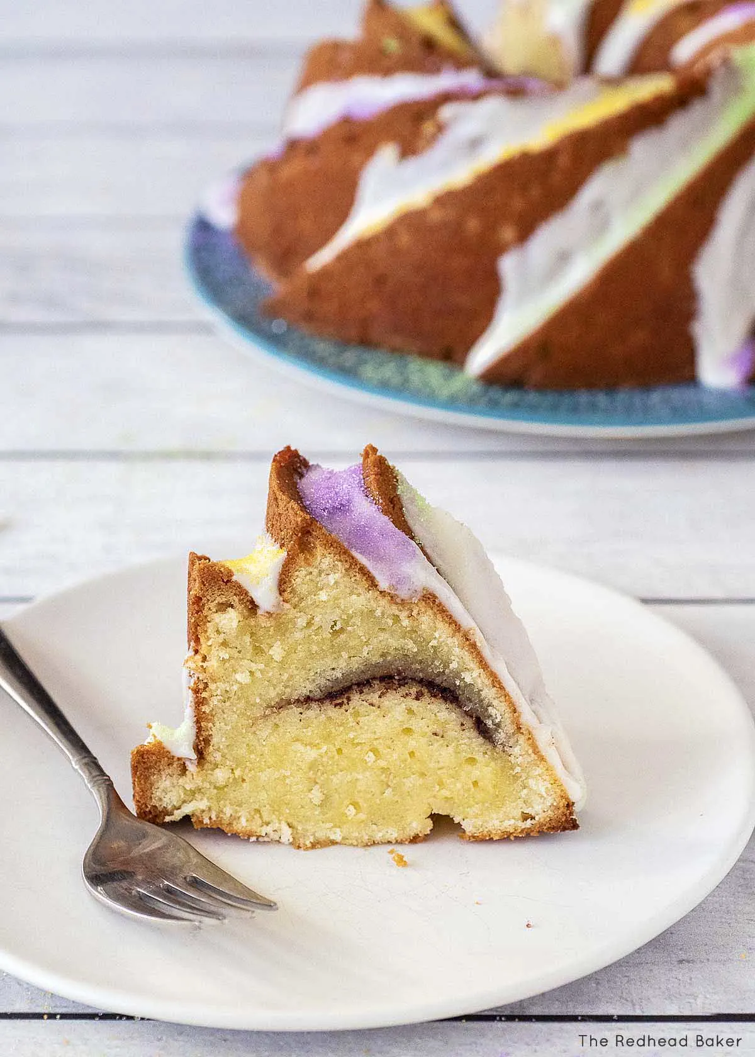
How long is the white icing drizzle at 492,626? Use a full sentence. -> Along its longest axis, the white icing drizzle at 492,626 measures 0.081 m.
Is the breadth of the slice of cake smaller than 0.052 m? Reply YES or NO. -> NO.
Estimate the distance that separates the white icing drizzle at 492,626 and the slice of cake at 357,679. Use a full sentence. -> Taking depth into account, the white icing drizzle at 492,626 and the slice of cake at 357,679 are 0.031 m apart.
